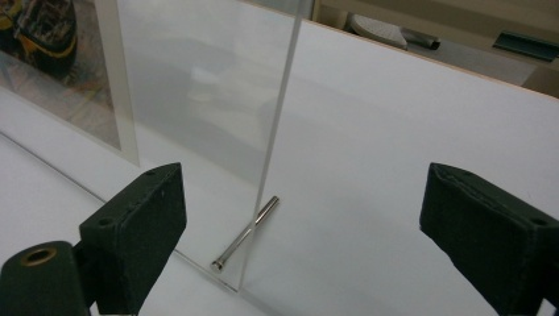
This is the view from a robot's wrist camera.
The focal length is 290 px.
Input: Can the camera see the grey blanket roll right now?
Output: no
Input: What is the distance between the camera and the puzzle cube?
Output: puzzle cube not visible
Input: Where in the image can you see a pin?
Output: 247,233
